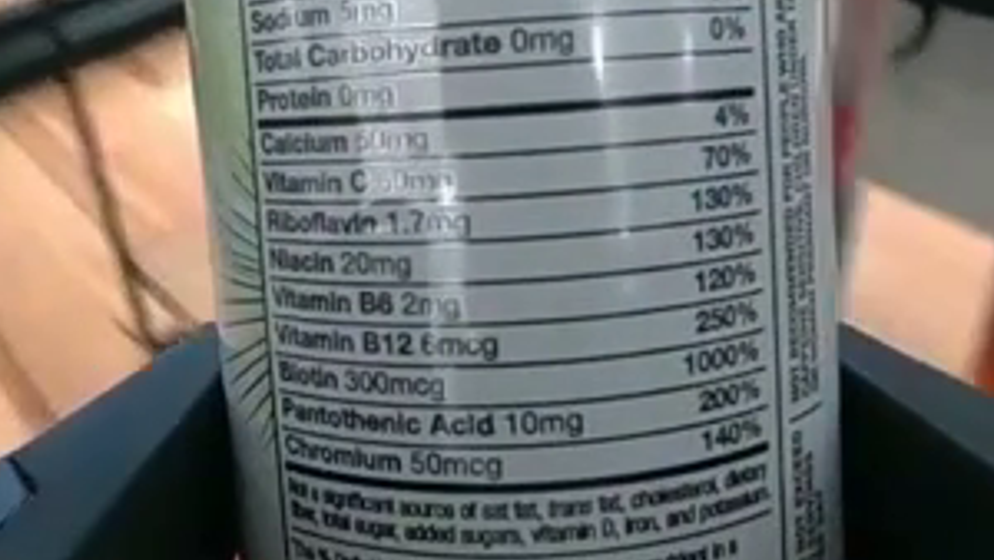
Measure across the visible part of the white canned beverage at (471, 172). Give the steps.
Real size ≈ 4.9 cm
Endpoints: (211, 184), (826, 158)
Size in pixels = √((826 − 211)² + (184 − 158)²) = 616 px
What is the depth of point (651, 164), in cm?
7.5
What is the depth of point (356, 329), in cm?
7.8
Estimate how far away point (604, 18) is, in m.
0.074
